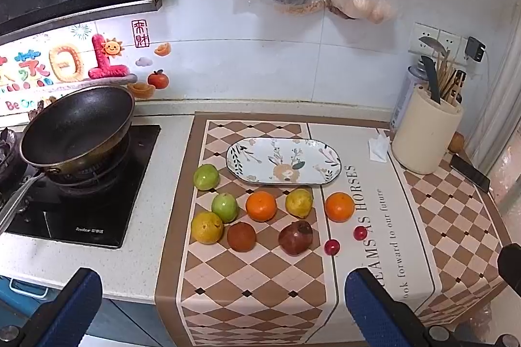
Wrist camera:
If a lid made to fit the yellow fruit near <205, 226> were put over the oval floral plate near <258, 161>, would it be too small? Answer: Yes.
Is it false that the oval floral plate near <258, 161> is bigger than the yellow fruit near <205, 226> in real life? Answer: No.
